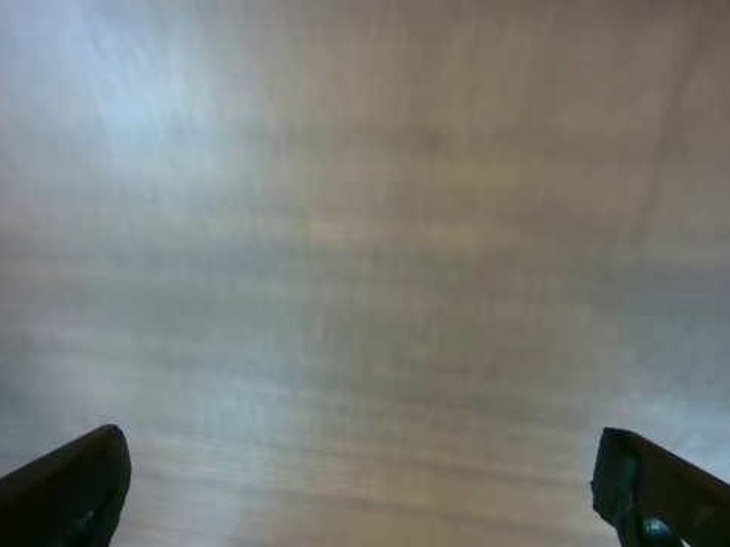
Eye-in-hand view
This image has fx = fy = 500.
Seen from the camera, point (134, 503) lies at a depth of 13 inches.
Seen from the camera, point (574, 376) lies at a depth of 10 inches.
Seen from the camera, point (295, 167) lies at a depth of 9 inches.
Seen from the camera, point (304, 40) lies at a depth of 9 inches.
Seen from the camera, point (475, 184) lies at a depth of 9 inches.
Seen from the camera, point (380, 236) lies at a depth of 9 inches.
